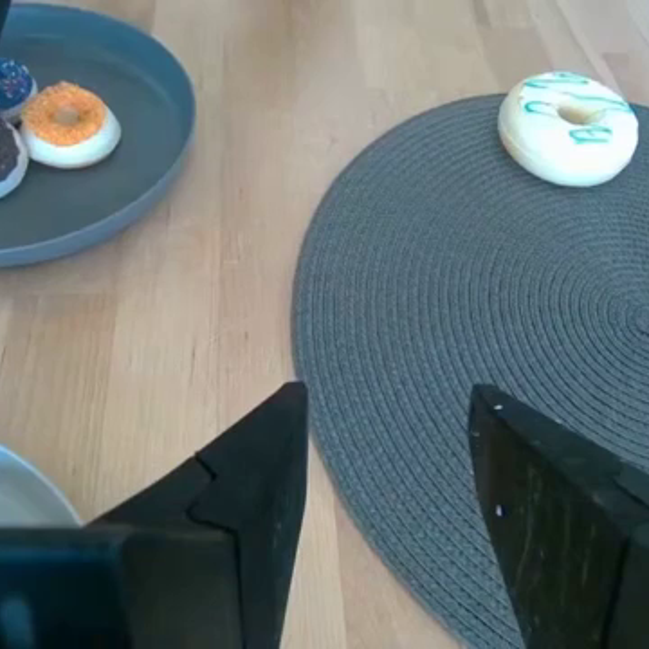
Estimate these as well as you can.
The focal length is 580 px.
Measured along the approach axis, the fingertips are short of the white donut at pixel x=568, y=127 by 0.265 m.
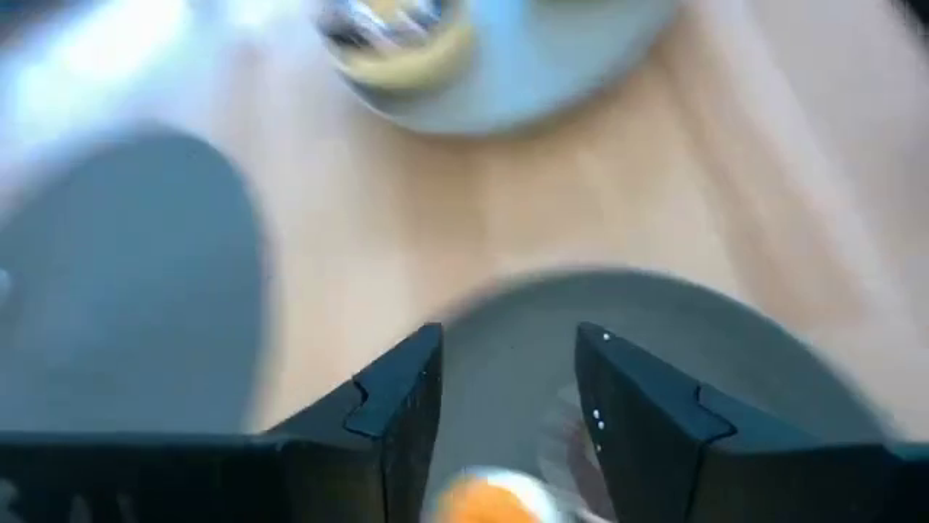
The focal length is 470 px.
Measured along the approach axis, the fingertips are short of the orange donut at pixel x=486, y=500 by 0.034 m.
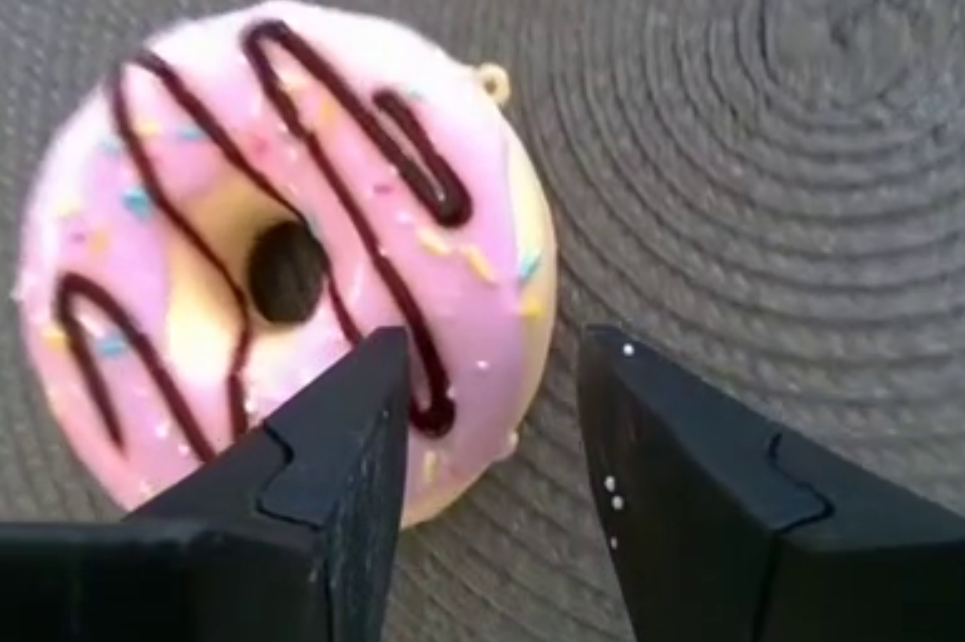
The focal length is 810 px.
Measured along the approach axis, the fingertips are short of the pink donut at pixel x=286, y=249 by 0.025 m.
